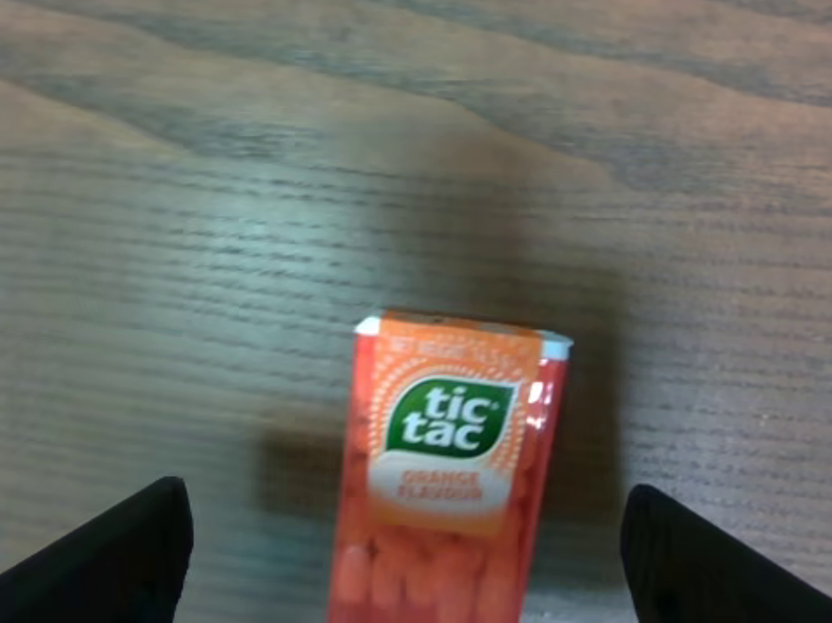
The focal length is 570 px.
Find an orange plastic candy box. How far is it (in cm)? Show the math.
Location: (459, 379)
Edges: (345, 465), (542, 485)
Apparent size = √((542 - 345)² + (485 - 465)²) = 198 px
Actual size ≈ 3.6 cm
Depth = focal length · actual size / apparent size = 570 · 3.6 / 198 = 10.4 cm
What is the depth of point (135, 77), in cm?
11.3
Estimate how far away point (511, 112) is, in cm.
11.0
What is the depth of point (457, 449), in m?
0.099
